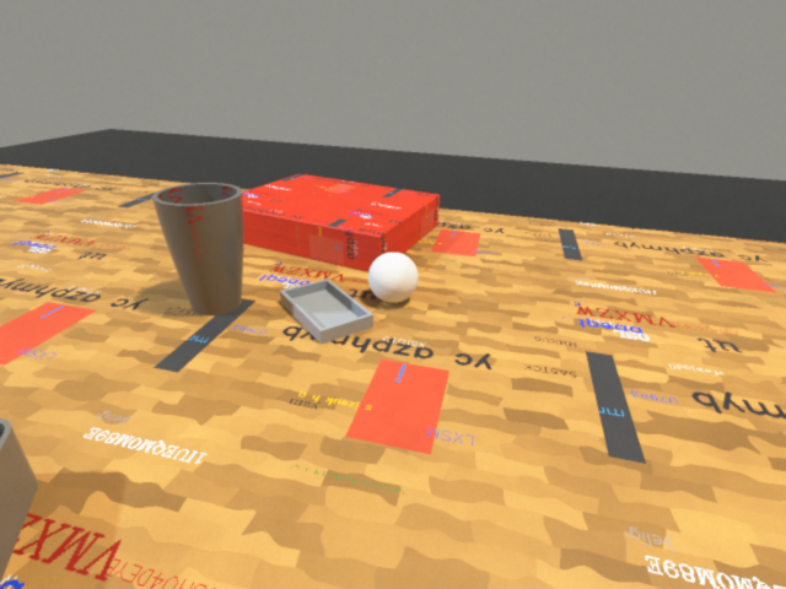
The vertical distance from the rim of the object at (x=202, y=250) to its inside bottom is 8.4 centimetres.
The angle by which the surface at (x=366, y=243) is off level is 90 deg.
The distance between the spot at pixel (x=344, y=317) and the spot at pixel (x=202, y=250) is 10.9 centimetres.
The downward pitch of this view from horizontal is 28 deg.
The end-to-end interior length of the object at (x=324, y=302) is 6.5 centimetres.
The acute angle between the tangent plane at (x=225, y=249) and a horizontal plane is 83 deg.
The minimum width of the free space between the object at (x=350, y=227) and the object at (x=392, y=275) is 2.8 centimetres.
